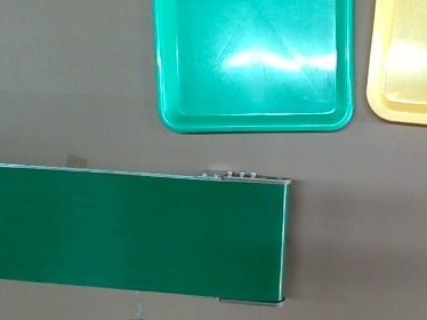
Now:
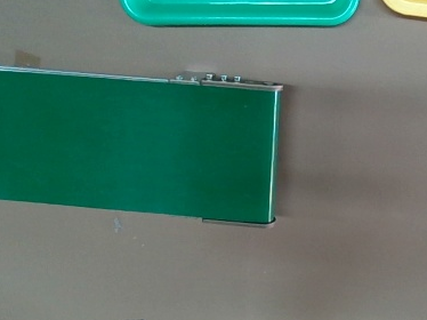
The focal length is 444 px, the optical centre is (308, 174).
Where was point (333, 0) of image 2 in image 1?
[332, 111]
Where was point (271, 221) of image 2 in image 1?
[281, 300]
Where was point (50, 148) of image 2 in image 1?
[91, 235]
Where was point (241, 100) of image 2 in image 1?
[255, 192]
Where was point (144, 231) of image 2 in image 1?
[164, 314]
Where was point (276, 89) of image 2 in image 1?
[286, 183]
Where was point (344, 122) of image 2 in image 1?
[344, 211]
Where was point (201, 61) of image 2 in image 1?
[223, 161]
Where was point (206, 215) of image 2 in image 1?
[222, 295]
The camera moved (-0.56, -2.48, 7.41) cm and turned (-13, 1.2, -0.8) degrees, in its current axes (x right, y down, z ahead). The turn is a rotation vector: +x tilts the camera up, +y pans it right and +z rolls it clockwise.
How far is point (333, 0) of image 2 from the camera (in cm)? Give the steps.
Match in image 1: (332, 111)
Lens distortion: small
Corrected for the turn = (332, 111) rotated by (13, -1.2, 0.8) degrees = (325, 3)
Shift in x = 325 - 333 = -8 px, too small to triangulate
Estimated depth ≈ 47.2 cm
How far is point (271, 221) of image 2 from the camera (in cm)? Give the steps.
Match in image 1: (281, 300)
Lens distortion: small
Corrected for the turn = (281, 300) rotated by (13, -1.2, 0.8) degrees = (272, 196)
Shift in y = 196 - 221 = -25 px
Pixels from centre = 196 - 174 = 22 px
Depth = (focal length × move down - pixels from centre × move ahead) / shift = (444 × (-2.48) - 22 × 7.41) / (-25) = (-1101.12 - 163.02) / (-25) = -1264.14 / (-25) = 50.6 cm
